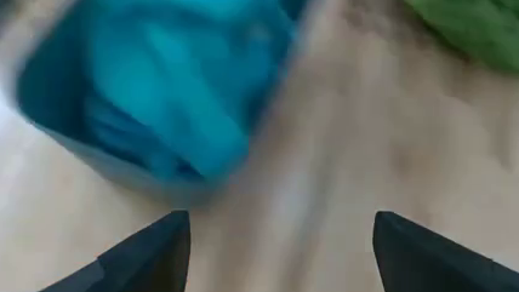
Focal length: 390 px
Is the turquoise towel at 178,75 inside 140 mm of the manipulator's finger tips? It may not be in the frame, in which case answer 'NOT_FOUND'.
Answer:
No
